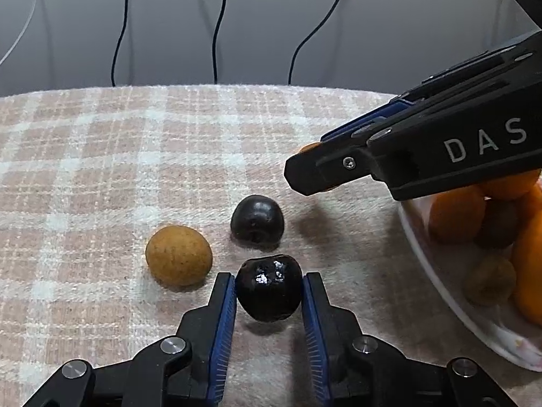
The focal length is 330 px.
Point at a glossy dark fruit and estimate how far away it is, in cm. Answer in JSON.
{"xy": [269, 288], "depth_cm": 11.2}
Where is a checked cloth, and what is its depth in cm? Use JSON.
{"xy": [8, 185], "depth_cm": 14.3}
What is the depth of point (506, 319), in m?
0.139
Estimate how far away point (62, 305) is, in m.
0.116
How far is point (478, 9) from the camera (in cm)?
38.8
